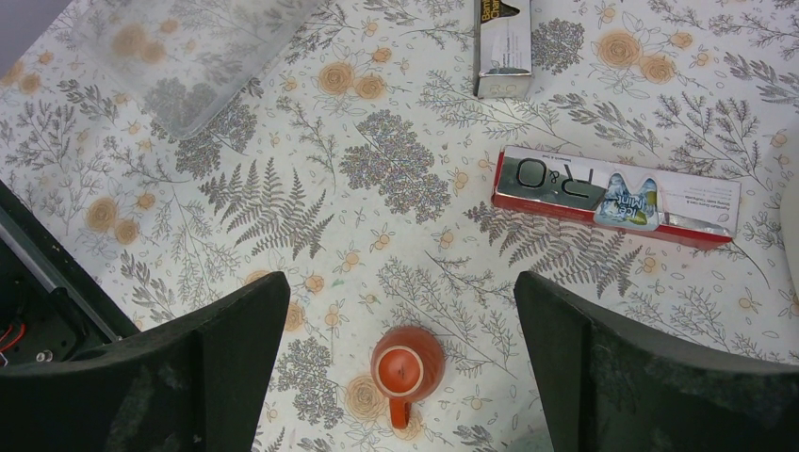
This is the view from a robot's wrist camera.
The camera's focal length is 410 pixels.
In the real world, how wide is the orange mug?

about 5.8 cm

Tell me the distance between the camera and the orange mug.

about 31.8 cm

